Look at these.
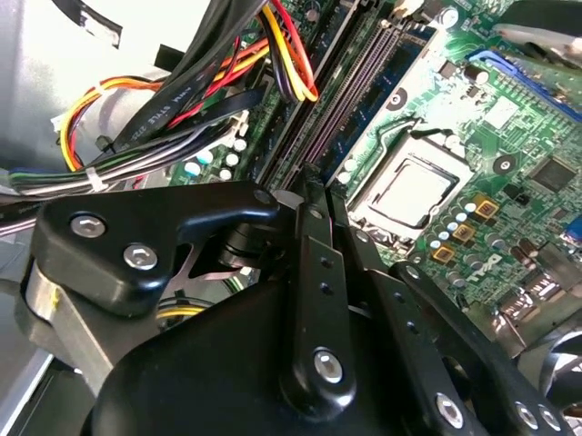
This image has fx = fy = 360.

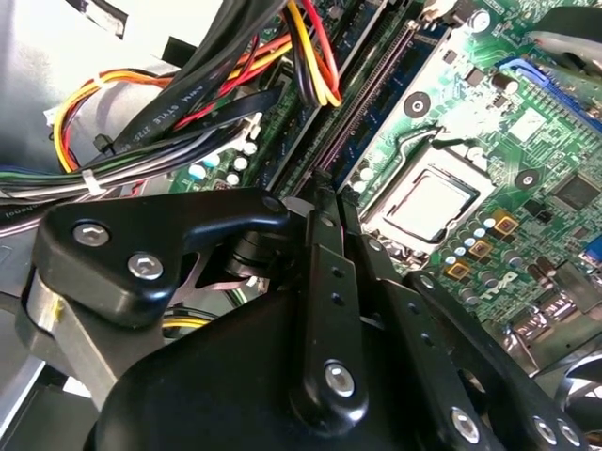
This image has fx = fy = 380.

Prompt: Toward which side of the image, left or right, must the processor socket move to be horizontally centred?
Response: left

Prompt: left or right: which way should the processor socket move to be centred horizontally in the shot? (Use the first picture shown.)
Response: left

